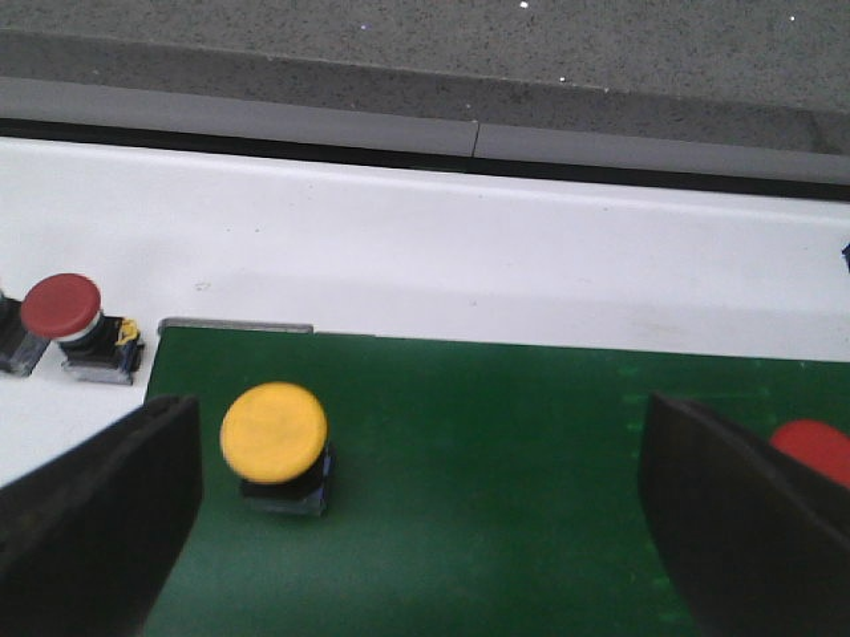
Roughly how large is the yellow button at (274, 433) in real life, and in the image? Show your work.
Real size ≈ 3.9 cm
Edges: (221, 433), (326, 433)
Apparent size = 326 - 221 = 105 px
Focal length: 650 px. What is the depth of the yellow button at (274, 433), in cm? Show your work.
Distance from the camera = focal length * real size / apparent size = 650 * 3.9 / 105 = 24.1 cm
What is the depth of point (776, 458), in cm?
7.9
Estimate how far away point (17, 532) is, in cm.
6.2
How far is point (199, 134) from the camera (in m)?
0.488
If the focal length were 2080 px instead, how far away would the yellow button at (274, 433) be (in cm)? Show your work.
Distance from the camera = focal length * real size / apparent size = 2080 * 3.9 / 105 = 77.3 cm
